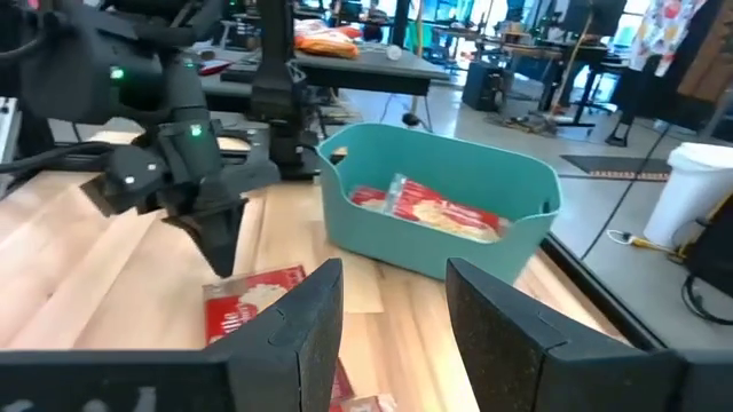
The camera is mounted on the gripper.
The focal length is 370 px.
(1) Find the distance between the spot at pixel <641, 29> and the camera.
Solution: The camera is 3.96 meters from the spot at pixel <641, 29>.
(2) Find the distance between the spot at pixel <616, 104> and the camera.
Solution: The camera is 4.25 meters from the spot at pixel <616, 104>.
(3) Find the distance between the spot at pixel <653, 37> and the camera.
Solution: The camera is 3.95 meters from the spot at pixel <653, 37>.
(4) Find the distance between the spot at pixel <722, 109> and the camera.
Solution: The camera is 3.68 meters from the spot at pixel <722, 109>.
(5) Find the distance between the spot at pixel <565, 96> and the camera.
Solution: The camera is 3.98 meters from the spot at pixel <565, 96>.
